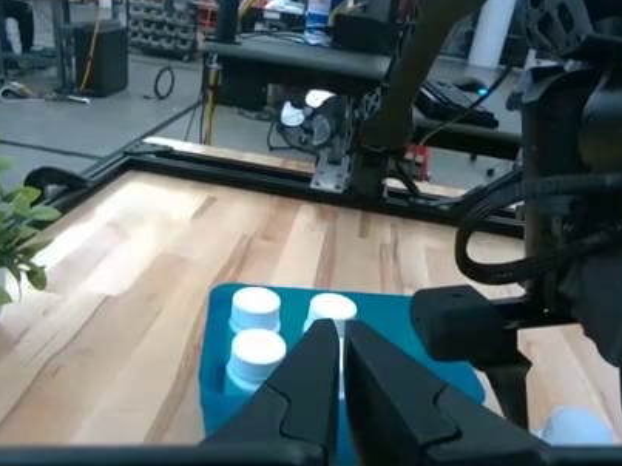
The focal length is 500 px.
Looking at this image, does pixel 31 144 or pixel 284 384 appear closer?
pixel 284 384

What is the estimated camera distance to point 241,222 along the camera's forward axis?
65.4 centimetres

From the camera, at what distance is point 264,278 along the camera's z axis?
0.540 m

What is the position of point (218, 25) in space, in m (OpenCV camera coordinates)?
(-0.210, -0.466, 1.135)

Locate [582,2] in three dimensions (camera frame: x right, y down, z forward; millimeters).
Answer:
(125, -106, 236)

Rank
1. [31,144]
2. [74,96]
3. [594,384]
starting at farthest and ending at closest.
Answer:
1. [74,96]
2. [31,144]
3. [594,384]

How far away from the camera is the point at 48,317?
1.412 feet

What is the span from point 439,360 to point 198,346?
8.93 inches

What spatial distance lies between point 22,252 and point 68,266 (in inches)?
5.23

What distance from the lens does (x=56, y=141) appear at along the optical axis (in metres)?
3.069

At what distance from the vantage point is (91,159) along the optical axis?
2.886 m

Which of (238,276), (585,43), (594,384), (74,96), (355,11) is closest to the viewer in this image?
(585,43)

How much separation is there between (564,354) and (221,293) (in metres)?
0.345

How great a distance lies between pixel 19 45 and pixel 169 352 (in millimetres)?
4376

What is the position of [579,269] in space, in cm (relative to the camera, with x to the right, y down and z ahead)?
(13.6, 1.9, 25.5)

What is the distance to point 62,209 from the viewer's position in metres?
0.605

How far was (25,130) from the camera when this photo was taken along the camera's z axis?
3165 mm

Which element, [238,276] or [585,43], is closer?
[585,43]

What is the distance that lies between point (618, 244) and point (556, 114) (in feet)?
0.236

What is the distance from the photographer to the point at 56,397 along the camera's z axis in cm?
35.2

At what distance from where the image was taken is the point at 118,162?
29.45 inches

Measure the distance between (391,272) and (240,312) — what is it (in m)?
0.277
